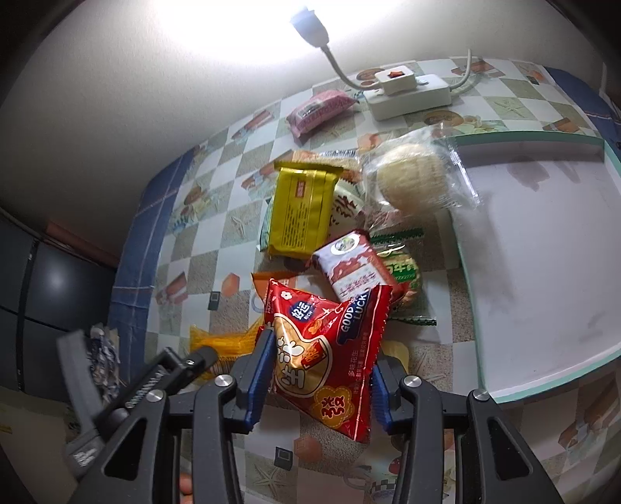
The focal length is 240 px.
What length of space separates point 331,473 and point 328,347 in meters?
0.162

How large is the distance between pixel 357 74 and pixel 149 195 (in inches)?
24.12

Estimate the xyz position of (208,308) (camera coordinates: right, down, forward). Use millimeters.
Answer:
(-137, 45, 283)

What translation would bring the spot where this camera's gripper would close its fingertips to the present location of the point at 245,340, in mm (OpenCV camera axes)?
(-65, 26, 80)

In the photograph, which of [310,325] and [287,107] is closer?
[310,325]

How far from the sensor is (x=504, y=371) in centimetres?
13.0

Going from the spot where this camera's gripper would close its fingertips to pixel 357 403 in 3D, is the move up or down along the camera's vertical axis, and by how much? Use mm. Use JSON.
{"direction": "down", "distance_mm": 18}

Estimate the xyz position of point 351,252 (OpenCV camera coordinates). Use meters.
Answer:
(0.026, -0.015, 0.170)

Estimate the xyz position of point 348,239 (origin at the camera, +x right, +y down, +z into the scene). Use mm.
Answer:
(25, -25, 176)

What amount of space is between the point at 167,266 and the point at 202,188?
15.7cm

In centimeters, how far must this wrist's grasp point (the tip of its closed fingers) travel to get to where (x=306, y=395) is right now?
3.8

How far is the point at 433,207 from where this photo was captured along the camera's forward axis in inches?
6.30

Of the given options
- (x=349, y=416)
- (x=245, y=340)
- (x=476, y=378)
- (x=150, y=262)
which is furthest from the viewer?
(x=150, y=262)

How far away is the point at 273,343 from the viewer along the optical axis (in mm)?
104

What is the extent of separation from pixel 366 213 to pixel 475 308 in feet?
0.398

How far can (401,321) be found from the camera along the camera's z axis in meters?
0.181

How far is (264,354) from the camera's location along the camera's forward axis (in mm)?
93

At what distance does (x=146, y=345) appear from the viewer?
332 millimetres

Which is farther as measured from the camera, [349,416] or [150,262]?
[150,262]

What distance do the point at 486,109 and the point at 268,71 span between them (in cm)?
38.0

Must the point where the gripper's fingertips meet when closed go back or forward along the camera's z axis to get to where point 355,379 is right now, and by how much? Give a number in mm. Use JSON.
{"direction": "back", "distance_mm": 38}

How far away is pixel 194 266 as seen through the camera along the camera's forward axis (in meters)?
0.323

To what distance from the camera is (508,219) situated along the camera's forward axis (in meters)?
0.160

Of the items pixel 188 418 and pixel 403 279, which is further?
pixel 403 279

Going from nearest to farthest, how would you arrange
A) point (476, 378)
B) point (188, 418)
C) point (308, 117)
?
point (188, 418)
point (476, 378)
point (308, 117)

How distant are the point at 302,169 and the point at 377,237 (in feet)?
0.292

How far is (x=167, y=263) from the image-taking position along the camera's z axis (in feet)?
1.194
